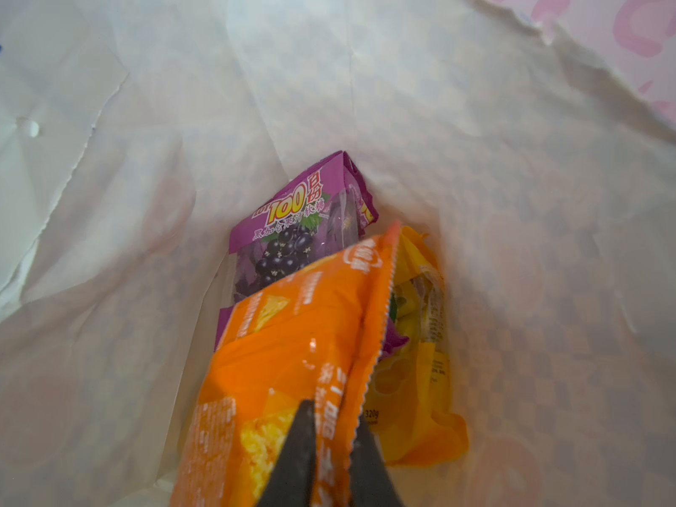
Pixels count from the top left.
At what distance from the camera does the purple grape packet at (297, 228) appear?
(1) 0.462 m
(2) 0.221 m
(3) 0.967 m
(2)
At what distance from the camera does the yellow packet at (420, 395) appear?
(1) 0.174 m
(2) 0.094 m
(1)
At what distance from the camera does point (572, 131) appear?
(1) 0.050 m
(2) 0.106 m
(2)
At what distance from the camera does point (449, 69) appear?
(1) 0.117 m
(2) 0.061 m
(1)
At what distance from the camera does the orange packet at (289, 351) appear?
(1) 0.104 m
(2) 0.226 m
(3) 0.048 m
(1)
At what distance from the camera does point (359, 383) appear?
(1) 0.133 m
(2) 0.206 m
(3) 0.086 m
(3)
